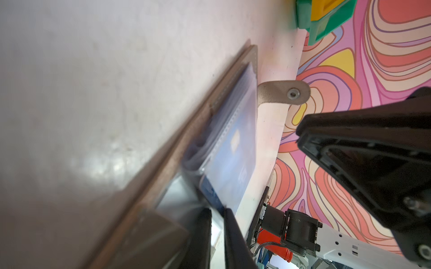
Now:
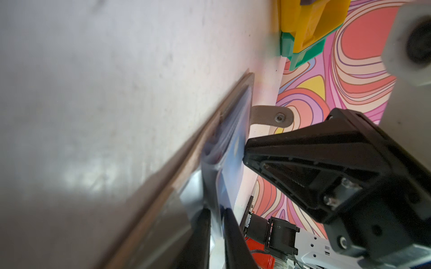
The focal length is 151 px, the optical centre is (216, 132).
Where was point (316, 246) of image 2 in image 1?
[342, 244]
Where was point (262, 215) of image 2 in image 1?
[279, 206]
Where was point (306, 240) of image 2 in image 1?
[330, 236]
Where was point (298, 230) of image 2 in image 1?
[321, 225]
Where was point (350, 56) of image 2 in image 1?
[389, 19]
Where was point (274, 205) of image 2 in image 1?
[293, 195]
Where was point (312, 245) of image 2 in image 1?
[336, 243]
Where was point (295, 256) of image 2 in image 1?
[317, 252]
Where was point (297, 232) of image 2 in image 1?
[319, 227]
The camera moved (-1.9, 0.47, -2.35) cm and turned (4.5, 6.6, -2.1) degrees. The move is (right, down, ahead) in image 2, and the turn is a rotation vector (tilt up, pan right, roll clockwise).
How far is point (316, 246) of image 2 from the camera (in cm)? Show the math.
Match in image 1: (342, 244)
Lens distortion: small, but non-square pixels can throw off triangulation
Estimated depth ≈ 34.2 cm
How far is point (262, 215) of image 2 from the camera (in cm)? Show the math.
Match in image 1: (279, 206)
Lens distortion: small, but non-square pixels can throw off triangulation
Estimated depth ≈ 75.5 cm
